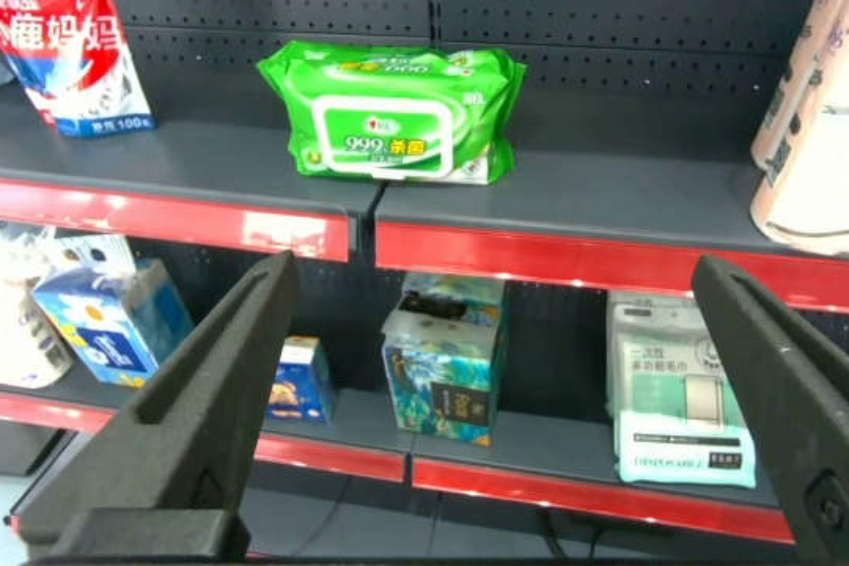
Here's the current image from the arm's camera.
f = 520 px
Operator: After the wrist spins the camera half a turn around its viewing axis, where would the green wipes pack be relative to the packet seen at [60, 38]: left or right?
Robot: Left.
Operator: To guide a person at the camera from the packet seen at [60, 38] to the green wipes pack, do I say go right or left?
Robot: Right.
